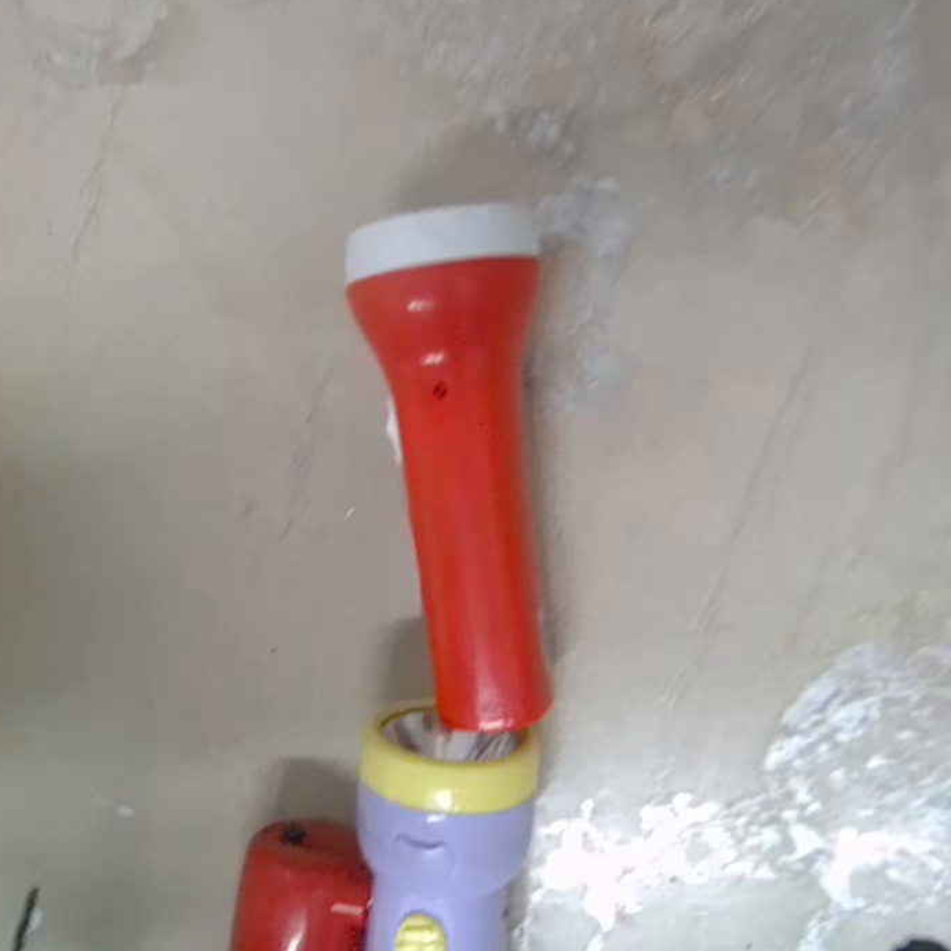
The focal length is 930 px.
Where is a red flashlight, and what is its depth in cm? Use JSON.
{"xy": [438, 273], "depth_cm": 20.8}
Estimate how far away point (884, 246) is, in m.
0.227
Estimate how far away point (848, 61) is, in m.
0.226
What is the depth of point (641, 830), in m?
0.252
